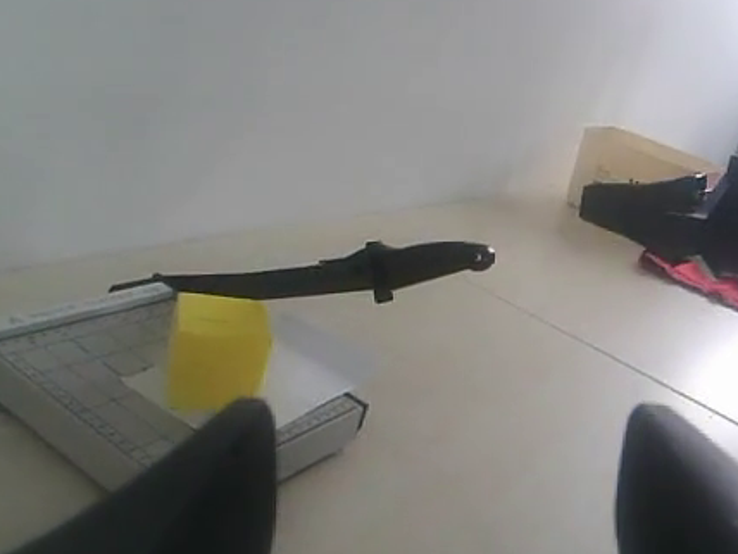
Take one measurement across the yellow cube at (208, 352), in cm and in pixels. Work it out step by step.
True size ≈ 6.4 cm
Opposite edges: (169, 351), (267, 355)
Apparent size = √((267 - 169)² + (355 - 351)²) = 98 px
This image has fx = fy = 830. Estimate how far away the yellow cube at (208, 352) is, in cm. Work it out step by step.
Depth = focal length · true size / apparent size = 830 · 6.4 / 98 = 54.2 cm
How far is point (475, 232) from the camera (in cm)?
120.5
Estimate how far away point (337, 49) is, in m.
0.968
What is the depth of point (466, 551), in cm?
57.5
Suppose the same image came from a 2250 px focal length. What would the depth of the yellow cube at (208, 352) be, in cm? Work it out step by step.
Depth = focal length · true size / apparent size = 2250 · 6.4 / 98 = 146.9 cm
